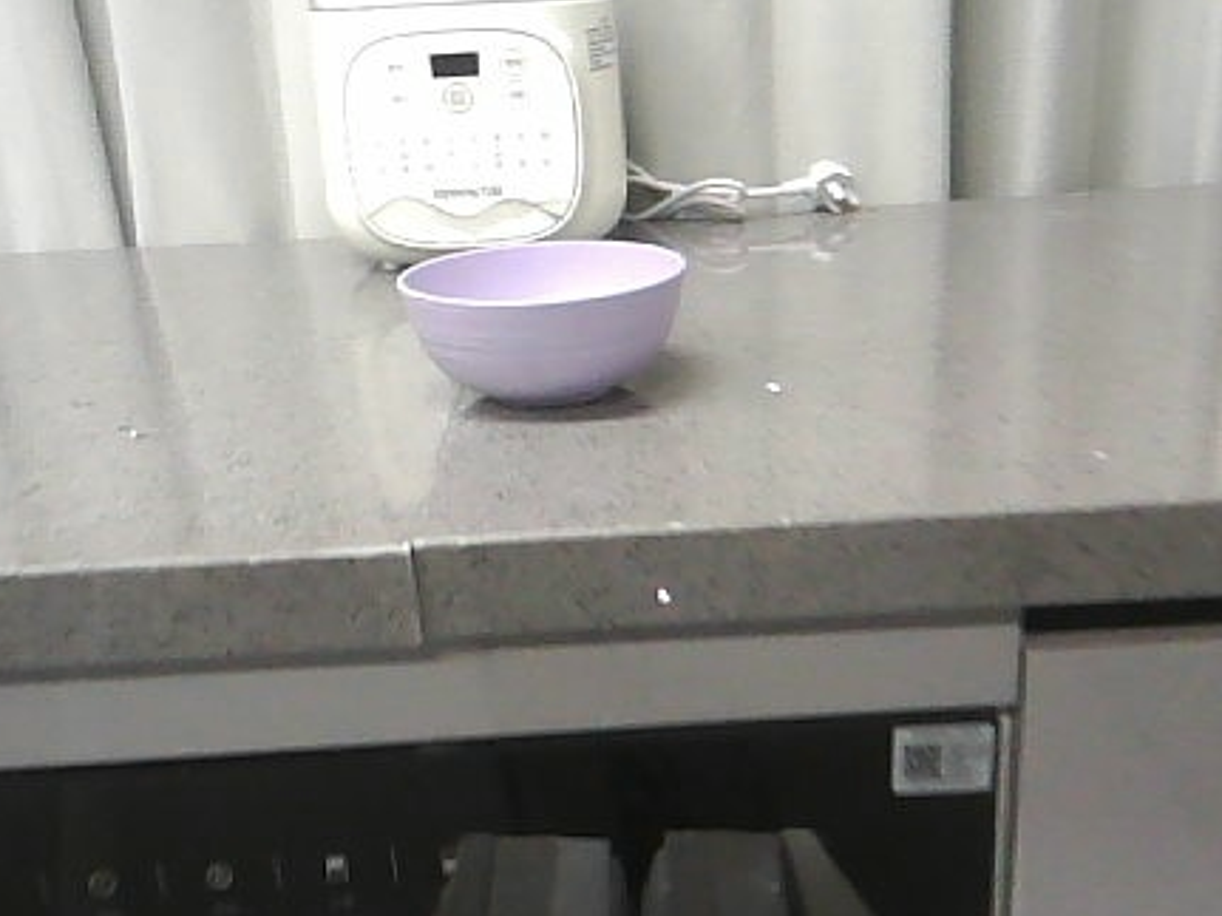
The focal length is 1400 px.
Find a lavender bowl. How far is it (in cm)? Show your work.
Position in the image: (542, 324)
Opposite edges: (412, 323), (670, 323)
Apparent size = 670 - 412 = 258 px
Actual size: about 11.6 cm
Depth = focal length * actual size / apparent size = 1400 * 11.6 / 258 = 62.9 cm
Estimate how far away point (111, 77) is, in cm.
107.6
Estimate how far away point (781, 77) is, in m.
1.084
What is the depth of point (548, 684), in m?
0.544
